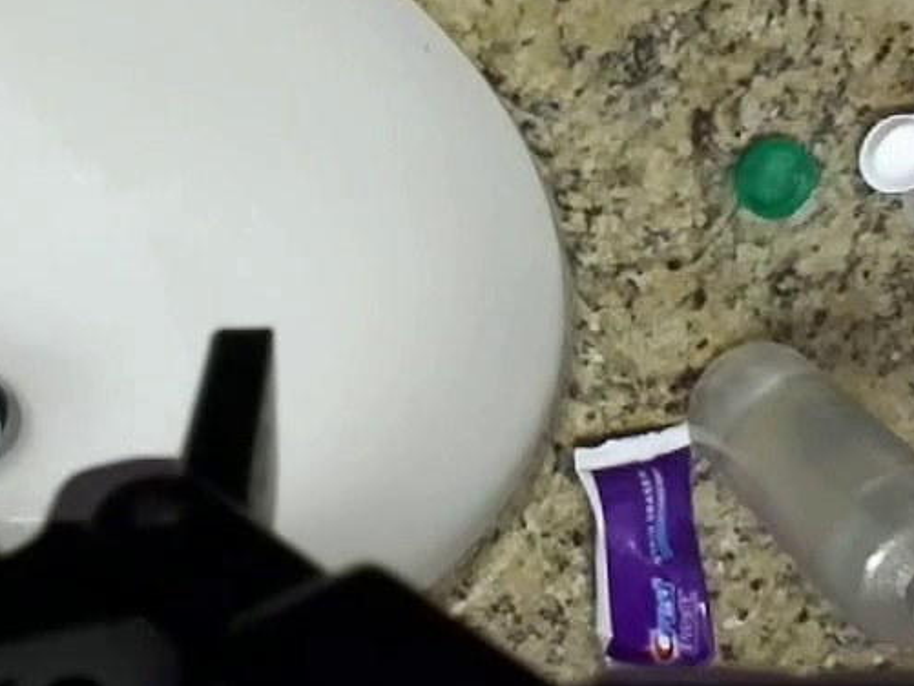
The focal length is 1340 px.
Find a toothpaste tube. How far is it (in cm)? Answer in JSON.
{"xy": [654, 621], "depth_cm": 56.1}
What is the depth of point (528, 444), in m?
0.56
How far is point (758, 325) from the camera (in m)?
0.54
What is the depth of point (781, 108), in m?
0.51
